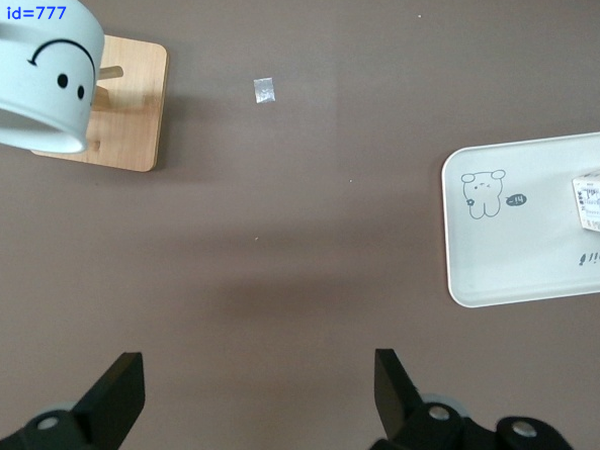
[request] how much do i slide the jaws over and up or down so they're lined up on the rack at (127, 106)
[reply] Left: 0.190 meters and up: 0.165 meters.
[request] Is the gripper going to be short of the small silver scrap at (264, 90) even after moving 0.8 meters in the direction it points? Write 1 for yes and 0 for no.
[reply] 0
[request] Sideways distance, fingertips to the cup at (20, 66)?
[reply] Left: 0.131 meters.
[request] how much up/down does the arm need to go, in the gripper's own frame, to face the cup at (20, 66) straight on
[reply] Up: 0.135 meters.
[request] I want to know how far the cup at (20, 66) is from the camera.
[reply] Approximately 0.206 meters.
